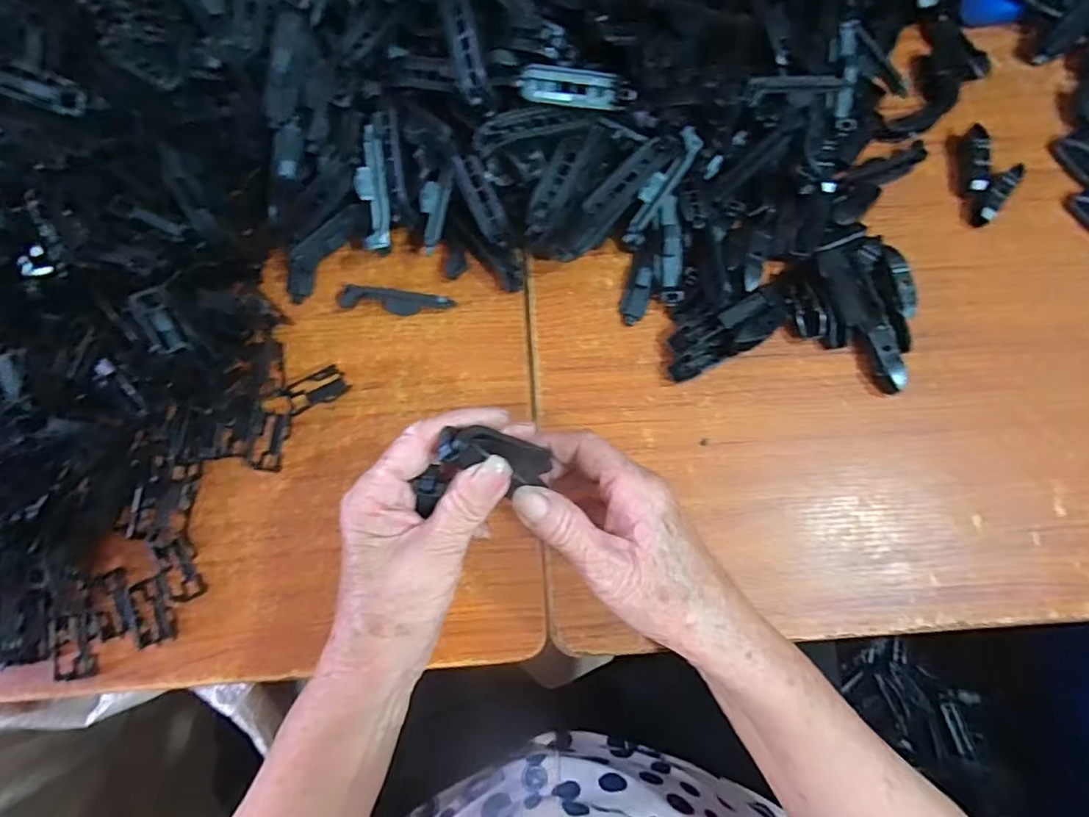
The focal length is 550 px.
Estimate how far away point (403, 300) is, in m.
0.368
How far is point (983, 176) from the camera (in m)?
0.387
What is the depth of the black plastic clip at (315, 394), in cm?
36.4
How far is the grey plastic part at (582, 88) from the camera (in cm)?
32.1
